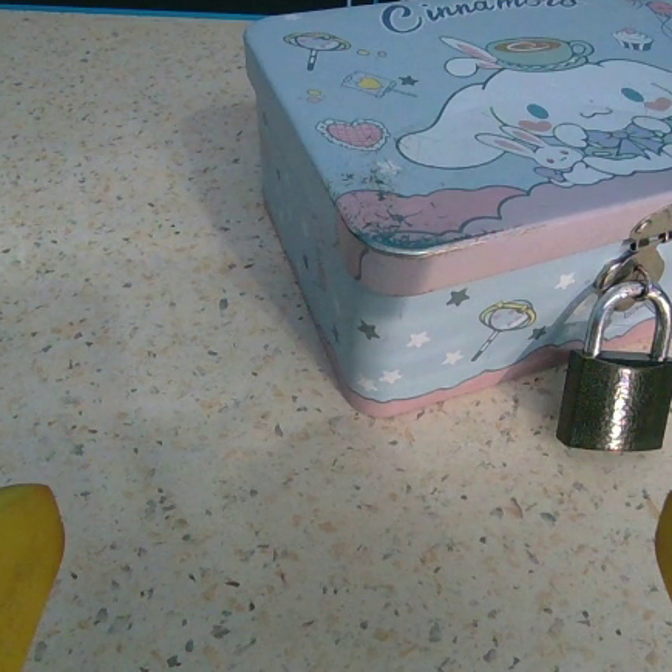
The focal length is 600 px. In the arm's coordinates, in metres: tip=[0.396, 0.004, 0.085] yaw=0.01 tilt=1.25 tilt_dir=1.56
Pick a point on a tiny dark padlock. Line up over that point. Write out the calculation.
Tiny dark padlock: pixel (618, 399)
Going straight down, the gripper lands at: (338, 653)
Error right in the image: about 0.079 m
Error up in the image: about 0.062 m
Image right, in the arm's axes = (cos(yaw), sin(yaw)) = (cos(0.01), sin(0.01)) = (1.000, 0.010)
Image up, in the arm's axes = (-sin(yaw), cos(yaw)) = (-0.010, 1.000)
Move = error right * image right + error up * image up = 0.079 * (1.000, 0.010) + 0.062 * (-0.010, 1.000) = (0.078, 0.063) m
Target = tip + move = (0.396, 0.004) + (0.078, 0.063) = (0.474, 0.067) m
Distance to move = sqrt(0.078^2 + 0.063^2) = 0.100 m
Lined up already (within 0.02 m)? 0.100 >= 0.02, so no
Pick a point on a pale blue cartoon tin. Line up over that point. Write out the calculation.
Pale blue cartoon tin: pixel (533, 162)
Going straight down, the gripper lands at: (338, 653)
Error right in the image: about 0.047 m
Error up in the image: about 0.100 m
Image right, in the arm's axes = (cos(yaw), sin(yaw)) = (cos(0.01), sin(0.01)) = (1.000, 0.010)
Image up, in the arm's axes = (-sin(yaw), cos(yaw)) = (-0.010, 1.000)
Move = error right * image right + error up * image up = 0.047 * (1.000, 0.010) + 0.100 * (-0.010, 1.000) = (0.046, 0.100) m
Target = tip + move = (0.396, 0.004) + (0.046, 0.100) = (0.442, 0.104) m
Distance to move = sqrt(0.046^2 + 0.100^2) = 0.110 m
Lined up already (within 0.02 m)? 0.110 >= 0.02, so no
